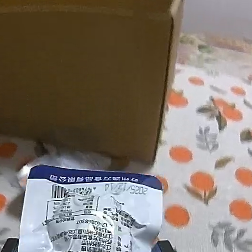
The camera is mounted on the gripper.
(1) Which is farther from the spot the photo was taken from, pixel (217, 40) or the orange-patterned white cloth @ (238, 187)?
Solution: Pixel (217, 40) is further away.
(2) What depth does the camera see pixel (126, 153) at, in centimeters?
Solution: The depth is 24 centimeters.
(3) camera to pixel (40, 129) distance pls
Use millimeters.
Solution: Roughly 247 millimeters from the viewpoint.
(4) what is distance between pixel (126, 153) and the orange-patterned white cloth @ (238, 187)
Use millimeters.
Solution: Somewhere around 98 millimeters.
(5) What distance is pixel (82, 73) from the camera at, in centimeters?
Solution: 20 centimeters, roughly.
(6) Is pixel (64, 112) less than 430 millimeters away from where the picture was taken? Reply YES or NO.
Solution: YES
